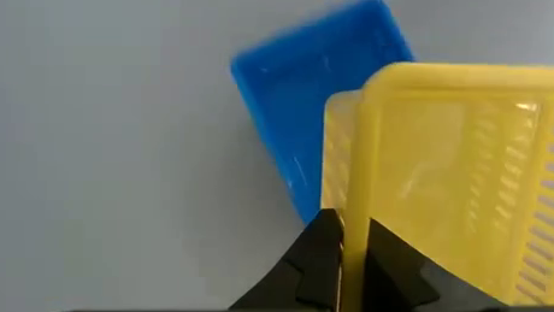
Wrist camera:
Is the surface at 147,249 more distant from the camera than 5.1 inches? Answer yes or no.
yes

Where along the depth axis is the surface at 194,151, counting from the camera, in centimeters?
32.7 centimeters

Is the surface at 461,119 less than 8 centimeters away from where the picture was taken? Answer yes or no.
no

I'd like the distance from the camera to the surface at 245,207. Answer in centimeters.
31.6 centimeters

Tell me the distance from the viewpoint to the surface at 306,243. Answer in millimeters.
81 millimeters

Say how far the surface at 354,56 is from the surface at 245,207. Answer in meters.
0.147 meters

